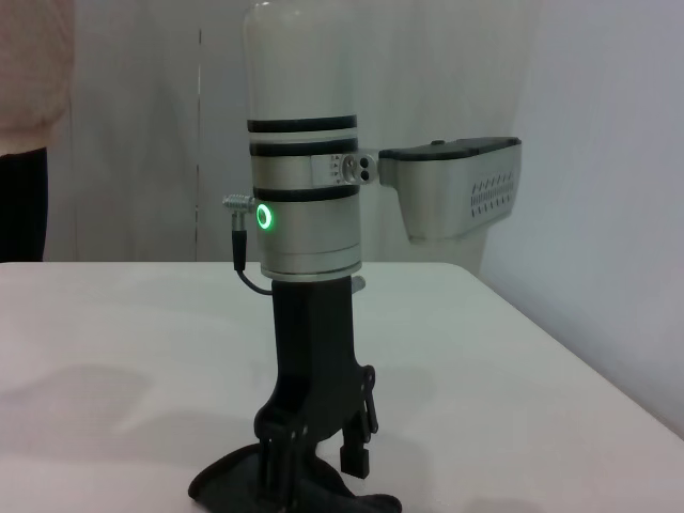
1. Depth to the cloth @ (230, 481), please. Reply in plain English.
It's about 16.1 inches away.
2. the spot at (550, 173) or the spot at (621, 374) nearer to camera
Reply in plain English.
The spot at (621, 374) is closer to the camera.
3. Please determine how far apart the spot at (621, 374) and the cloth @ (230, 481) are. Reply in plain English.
Roughly 17.6 inches.
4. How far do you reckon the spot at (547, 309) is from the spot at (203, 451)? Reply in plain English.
Around 19.1 inches, point to point.
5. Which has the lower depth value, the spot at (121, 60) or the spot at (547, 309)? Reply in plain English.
The spot at (547, 309) is closest.
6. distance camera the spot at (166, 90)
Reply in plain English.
The depth is 66.3 inches.
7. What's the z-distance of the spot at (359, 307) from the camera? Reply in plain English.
I'd estimate 28.4 inches.
